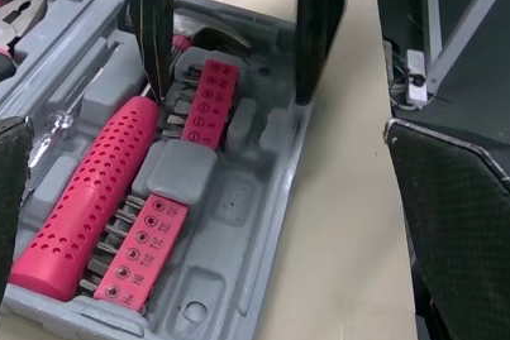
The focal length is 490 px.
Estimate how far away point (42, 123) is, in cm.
21.3
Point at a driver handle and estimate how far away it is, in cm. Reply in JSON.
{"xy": [90, 192], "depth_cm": 18.5}
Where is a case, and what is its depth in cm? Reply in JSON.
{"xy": [223, 244], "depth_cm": 18.8}
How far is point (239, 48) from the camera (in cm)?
26.3
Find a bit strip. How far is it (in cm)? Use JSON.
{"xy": [204, 105], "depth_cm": 22.4}
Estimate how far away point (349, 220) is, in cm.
21.1
